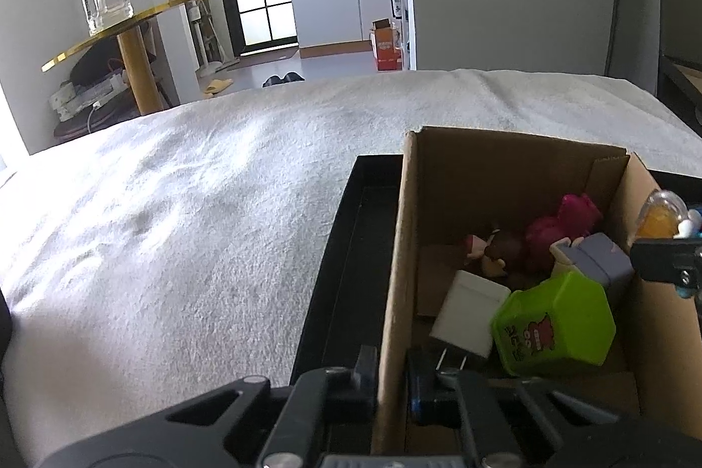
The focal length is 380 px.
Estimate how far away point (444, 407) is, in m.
0.094
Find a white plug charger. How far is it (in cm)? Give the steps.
Pixel: (470, 319)
Endpoints: (443, 303), (492, 322)
Apparent size = sqrt((492 - 443)**2 + (322 - 303)**2) = 53 px
Actual size ~ 3.1 cm
Depth = focal length * actual size / apparent size = 380 * 3.1 / 53 = 22.2 cm
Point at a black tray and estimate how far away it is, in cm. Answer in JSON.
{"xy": [342, 261], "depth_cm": 27.4}
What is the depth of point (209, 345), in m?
0.238
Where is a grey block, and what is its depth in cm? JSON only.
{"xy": [598, 261], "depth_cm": 20.3}
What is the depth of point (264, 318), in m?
0.254
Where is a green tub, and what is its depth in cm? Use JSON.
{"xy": [553, 327], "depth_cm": 16.5}
